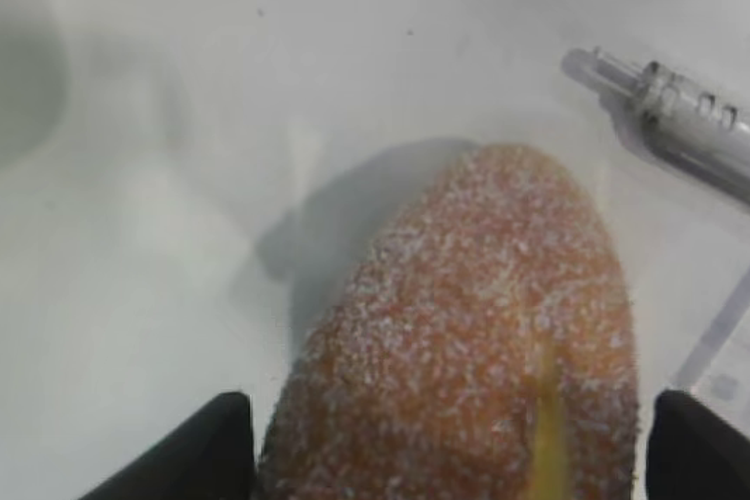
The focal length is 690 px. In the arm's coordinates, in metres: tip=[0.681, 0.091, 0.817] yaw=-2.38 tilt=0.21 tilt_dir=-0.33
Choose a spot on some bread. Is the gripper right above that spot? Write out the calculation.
Bread: at (458, 396)
Going straight down, the gripper lands at: (450, 441)
Offset right in the picture ≈ 0.002 m
Offset up in the picture ≈ 0.016 m
Picture right, in the arm's axes = (cos(yaw), sin(yaw)) = (cos(-2.38), sin(-2.38)) = (-0.724, -0.690)
Picture up, in the arm's axes = (-sin(yaw), cos(yaw)) = (0.690, -0.724)
Move = offset right × picture right + offset up × picture up = 0.002 × (-0.724, -0.690) + 0.016 × (0.690, -0.724) = (0.010, -0.013) m
Target = tip + move = (0.681, 0.091) + (0.010, -0.013) = (0.691, 0.078) m
Length of the move = √(0.010² + (-0.013)²) = 0.016 m
Lined up (within 0.02 m)? 0.016 < 0.02, so yes
